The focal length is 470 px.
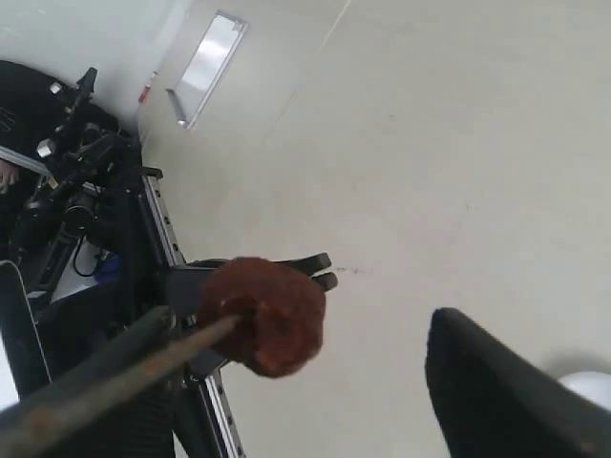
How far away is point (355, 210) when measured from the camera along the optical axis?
0.49 meters

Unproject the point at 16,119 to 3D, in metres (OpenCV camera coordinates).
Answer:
(-0.854, -0.269, 1.412)

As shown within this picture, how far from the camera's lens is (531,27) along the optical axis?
1.308 ft

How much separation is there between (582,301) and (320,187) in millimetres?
324

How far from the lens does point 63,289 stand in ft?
3.60

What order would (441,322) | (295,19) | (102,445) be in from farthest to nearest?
(295,19) → (441,322) → (102,445)

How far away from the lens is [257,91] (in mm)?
854

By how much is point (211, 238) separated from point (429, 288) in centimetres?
45.9

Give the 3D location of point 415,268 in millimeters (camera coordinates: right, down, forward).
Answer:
(94, 49, 396)

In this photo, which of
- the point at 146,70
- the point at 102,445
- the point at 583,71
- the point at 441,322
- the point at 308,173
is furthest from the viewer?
the point at 146,70

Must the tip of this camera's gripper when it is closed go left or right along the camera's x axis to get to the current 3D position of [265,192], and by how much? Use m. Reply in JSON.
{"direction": "left", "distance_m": 0.056}

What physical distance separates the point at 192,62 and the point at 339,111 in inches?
34.46

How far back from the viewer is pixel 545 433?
0.07 m

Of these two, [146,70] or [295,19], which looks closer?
[295,19]

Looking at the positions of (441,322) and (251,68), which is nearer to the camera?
(441,322)

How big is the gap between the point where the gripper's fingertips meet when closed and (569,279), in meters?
0.24

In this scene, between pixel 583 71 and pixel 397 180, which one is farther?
pixel 397 180

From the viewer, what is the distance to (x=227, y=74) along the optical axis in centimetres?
103.3

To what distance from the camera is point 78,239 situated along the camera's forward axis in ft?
3.42

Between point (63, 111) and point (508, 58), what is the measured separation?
1.36 meters

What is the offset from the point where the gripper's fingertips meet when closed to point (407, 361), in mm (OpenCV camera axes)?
(78, 84, 248)

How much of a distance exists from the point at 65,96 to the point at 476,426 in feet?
4.83

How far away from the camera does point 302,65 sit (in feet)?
2.42

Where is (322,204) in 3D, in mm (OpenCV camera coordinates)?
(21, -7, 544)

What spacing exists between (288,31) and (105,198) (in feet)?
2.19

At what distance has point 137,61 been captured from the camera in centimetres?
169.8

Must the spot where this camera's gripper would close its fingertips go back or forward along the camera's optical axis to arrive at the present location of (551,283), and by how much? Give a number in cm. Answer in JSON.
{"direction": "forward", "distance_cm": 18.3}
